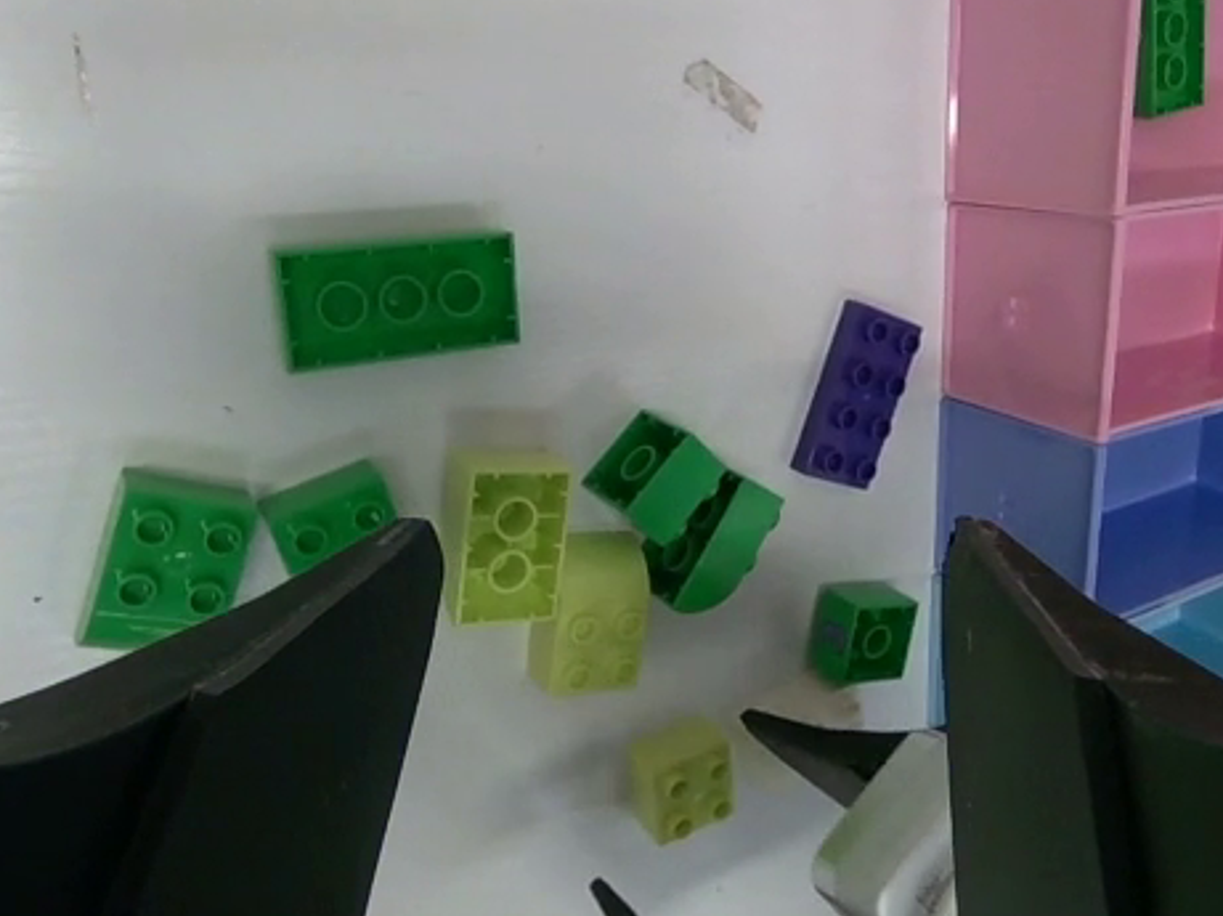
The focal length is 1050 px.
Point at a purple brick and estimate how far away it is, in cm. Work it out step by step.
Position in the image: (863, 383)
Edge pixels: (830, 479), (885, 313)
Span in pixels = sqrt((885 - 830)^2 + (479 - 313)^2) = 175 px
Real span: about 6.2 cm
Distance from the camera = focal length * real span / span in pixels = 1050 * 6.2 / 175 = 37.2 cm
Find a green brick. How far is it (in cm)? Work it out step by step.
Position in the image: (362, 304)
Edge pixels: (281, 311), (516, 289)
Span in pixels = sqrt((516 - 281)^2 + (311 - 289)^2) = 236 px
Real span: about 6.3 cm
Distance from the camera = focal length * real span / span in pixels = 1050 * 6.3 / 236 = 28.0 cm
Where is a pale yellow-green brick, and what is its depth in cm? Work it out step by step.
Position in the image: (584, 649)
Edge pixels: (580, 692), (600, 534)
Span in pixels = sqrt((600 - 580)^2 + (692 - 534)^2) = 159 px
Real span: about 5.0 cm
Distance from the camera = focal length * real span / span in pixels = 1050 * 5.0 / 159 = 33.0 cm
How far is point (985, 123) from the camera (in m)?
0.360
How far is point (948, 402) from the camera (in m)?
0.403
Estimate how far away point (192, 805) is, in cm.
8.7
